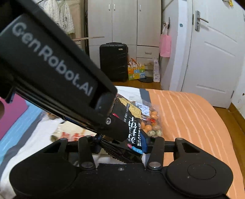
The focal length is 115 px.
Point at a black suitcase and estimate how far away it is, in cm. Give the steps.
Position in the image: (113, 61)
Edge pixels: (99, 62), (127, 62)
Size in the image = 127 - 99 = 28 px
Actual size ≈ 36.8 cm
Depth = focal length * actual size / size in the image = 115 * 36.8 / 28 = 151.1 cm
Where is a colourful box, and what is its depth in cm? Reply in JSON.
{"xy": [136, 72], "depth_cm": 163.4}
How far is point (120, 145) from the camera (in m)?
0.105
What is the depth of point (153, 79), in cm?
168.7
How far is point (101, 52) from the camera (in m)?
1.357
